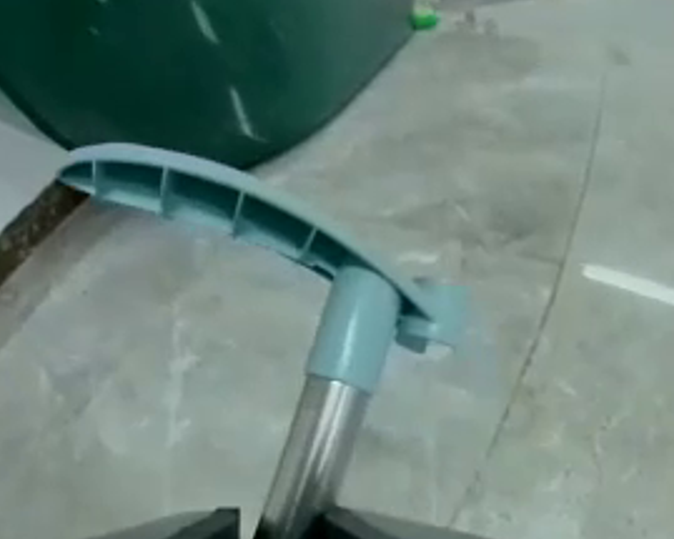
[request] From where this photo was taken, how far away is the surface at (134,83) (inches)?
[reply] 17.2 inches.
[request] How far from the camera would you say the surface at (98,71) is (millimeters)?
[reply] 401 millimeters.
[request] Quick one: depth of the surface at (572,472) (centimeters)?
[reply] 23.2 centimeters.
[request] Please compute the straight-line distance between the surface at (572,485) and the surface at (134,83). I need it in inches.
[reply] 24.3 inches.
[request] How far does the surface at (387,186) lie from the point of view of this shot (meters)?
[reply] 0.515 meters.
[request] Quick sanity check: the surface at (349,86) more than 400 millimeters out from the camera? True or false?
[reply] True.
